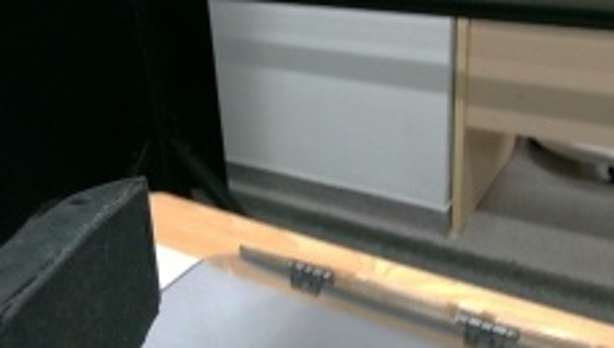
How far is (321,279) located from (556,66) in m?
1.13

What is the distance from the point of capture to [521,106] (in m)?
1.35

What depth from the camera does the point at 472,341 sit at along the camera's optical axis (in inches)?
10.93

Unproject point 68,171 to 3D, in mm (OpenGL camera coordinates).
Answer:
(-607, 8, -1575)

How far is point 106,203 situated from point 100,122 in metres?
1.61

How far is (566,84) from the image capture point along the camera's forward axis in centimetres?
127.2

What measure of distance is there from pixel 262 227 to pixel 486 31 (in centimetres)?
93.9

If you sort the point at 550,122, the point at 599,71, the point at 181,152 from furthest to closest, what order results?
the point at 181,152 → the point at 550,122 → the point at 599,71

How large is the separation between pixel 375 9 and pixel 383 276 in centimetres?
70.9

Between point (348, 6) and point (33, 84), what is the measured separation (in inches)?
31.65

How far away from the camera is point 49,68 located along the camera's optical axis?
146.7cm

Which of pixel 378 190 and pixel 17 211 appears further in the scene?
pixel 378 190

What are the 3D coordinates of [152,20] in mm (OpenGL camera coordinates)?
(-375, 379, -1478)

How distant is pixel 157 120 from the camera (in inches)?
62.11

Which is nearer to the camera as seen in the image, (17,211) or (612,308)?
(612,308)

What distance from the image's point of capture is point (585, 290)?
4.433 ft

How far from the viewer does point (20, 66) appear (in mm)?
1415

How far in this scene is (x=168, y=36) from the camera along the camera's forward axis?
1511mm

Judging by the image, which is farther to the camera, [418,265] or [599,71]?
[418,265]

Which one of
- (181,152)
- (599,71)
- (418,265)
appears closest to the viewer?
(599,71)

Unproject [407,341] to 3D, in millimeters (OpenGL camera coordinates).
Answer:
(54, -88, -307)

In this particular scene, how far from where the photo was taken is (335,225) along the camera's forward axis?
1708mm

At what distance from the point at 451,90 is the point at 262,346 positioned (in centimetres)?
113.2
